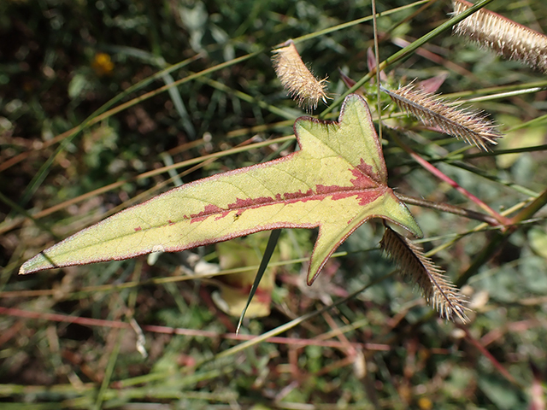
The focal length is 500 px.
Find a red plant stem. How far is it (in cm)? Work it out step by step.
Location: (454, 184)
Edges: (393, 137), (509, 225)
Size in pixels = sqrt((509 - 393)^2 + (225 - 137)^2) = 146 px
Real size ≈ 3.0 cm
Depth = focal length * real size / size in pixels = 500 * 3.0 / 146 = 10.3 cm
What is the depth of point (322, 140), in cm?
8.6
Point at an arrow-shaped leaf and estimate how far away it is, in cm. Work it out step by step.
Location: (255, 200)
Edges: (23, 265), (385, 169)
Size in pixels = sqrt((385 - 23)^2 + (265 - 169)^2) = 375 px
Real size ≈ 6.1 cm
Depth = focal length * real size / size in pixels = 500 * 6.1 / 375 = 8.1 cm
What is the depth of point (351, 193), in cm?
8.6
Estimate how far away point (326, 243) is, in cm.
8.0
